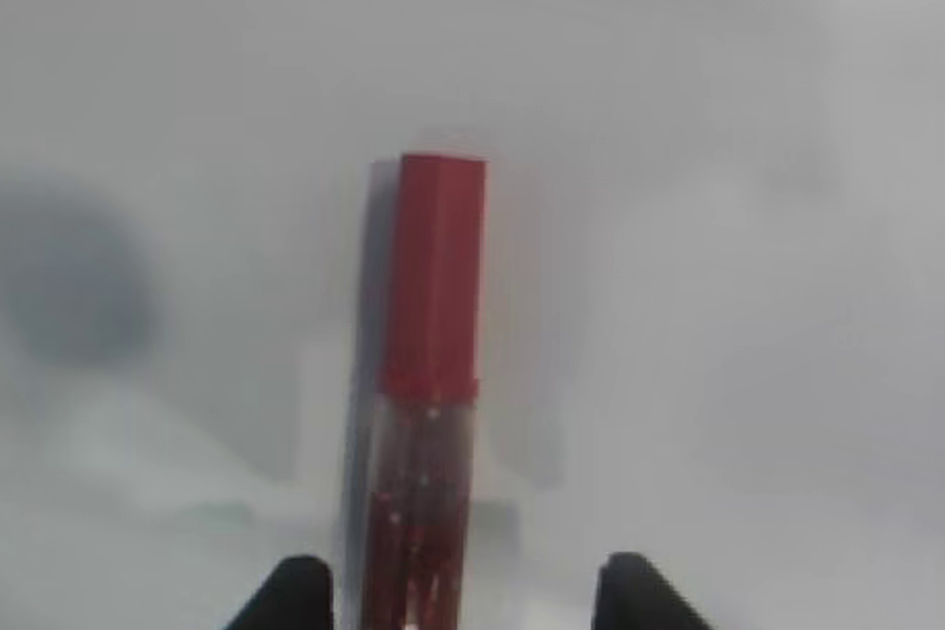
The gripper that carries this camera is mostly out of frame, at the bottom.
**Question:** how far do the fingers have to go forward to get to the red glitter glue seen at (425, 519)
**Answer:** 0.021 meters

